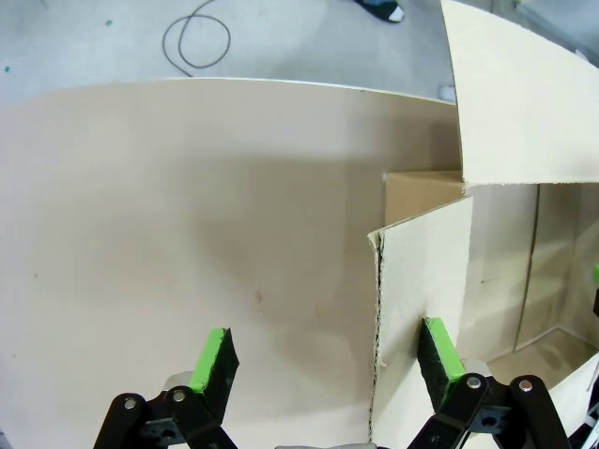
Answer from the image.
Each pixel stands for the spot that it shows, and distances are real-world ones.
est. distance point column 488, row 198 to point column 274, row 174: 22.6 cm.
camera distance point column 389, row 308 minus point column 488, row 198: -19.0 cm.
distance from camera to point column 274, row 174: 25.7 cm.
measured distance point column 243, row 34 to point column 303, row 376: 108.1 cm.
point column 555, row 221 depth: 36.8 cm.
